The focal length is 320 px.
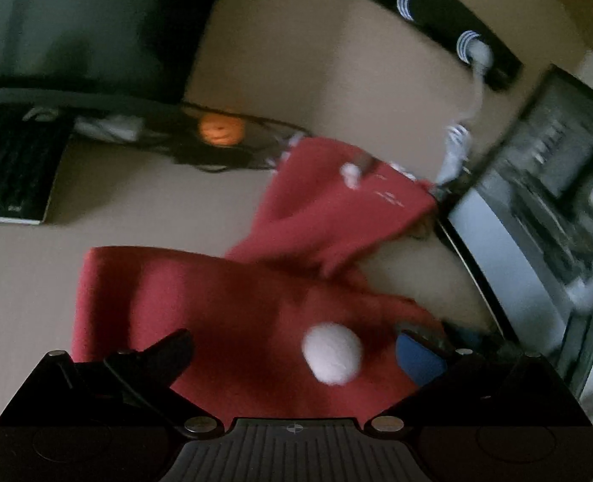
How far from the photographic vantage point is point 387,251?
0.448m

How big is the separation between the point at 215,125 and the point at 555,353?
0.560 metres

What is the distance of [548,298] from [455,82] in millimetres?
372

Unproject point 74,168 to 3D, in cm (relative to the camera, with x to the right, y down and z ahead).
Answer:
(-26.2, -8.9, 29.9)

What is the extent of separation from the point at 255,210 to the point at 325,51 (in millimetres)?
243

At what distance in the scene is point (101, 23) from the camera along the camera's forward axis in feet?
0.650

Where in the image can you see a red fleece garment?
(250, 310)

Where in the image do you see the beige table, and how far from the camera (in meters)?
(145,213), 0.308 meters

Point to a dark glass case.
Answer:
[547,213]

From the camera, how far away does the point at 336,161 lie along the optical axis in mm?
346

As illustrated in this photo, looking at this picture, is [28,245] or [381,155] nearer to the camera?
[28,245]

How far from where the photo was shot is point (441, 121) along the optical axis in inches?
19.27

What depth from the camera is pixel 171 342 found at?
0.364 feet

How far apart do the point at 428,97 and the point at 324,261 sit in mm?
362

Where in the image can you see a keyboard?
(1, 166)

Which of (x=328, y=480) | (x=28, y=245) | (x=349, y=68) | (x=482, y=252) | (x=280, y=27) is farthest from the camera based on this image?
(x=482, y=252)

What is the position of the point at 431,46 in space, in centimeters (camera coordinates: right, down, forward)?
(20.6, -30.2, 38.5)

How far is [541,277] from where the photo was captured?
36.3cm

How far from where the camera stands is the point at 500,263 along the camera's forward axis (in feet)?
1.421

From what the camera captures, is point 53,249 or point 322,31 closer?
point 53,249

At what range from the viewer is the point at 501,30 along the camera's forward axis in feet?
1.132
